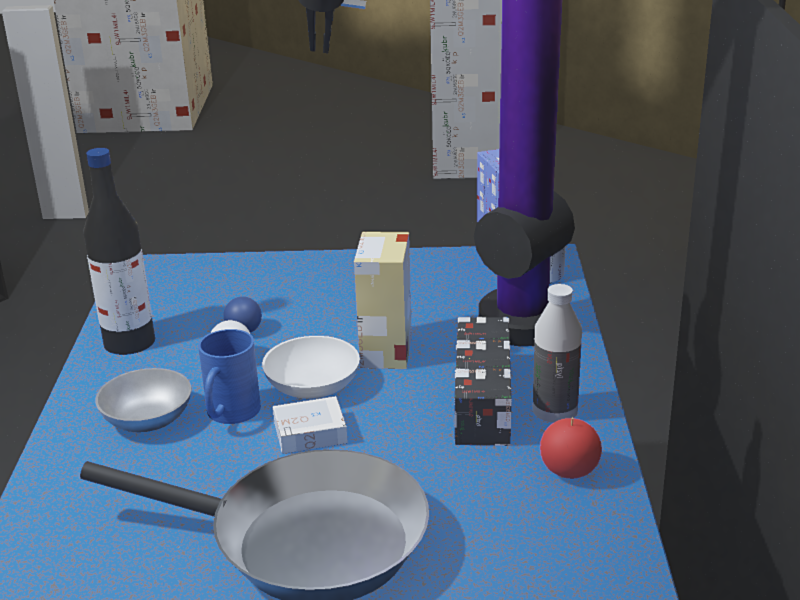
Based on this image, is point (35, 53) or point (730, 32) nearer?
point (730, 32)

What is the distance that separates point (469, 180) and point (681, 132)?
0.760m

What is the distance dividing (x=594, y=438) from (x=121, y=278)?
27.57 inches

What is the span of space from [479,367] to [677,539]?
2.682ft

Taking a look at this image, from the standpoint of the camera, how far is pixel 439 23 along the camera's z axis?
3618 millimetres

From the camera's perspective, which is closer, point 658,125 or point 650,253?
point 650,253

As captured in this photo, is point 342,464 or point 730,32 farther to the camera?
point 730,32

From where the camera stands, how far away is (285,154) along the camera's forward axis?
4.111 meters

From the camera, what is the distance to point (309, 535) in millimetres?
1321

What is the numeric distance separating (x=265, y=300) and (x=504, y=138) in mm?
487

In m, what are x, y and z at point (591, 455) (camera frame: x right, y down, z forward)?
(0.227, 0.184, 1.369)

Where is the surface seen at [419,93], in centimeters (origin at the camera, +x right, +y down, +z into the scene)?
(7.8, -82.8, 464.2)

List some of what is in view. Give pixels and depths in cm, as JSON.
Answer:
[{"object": "bottle", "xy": [116, 264], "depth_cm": 161.7}, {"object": "bowl", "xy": [144, 399], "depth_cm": 157.0}]

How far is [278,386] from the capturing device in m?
1.543

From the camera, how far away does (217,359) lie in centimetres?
147.8

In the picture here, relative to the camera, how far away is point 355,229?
3.552 meters

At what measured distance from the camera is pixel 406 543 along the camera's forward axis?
1301 mm

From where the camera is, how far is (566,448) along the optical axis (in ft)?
4.479
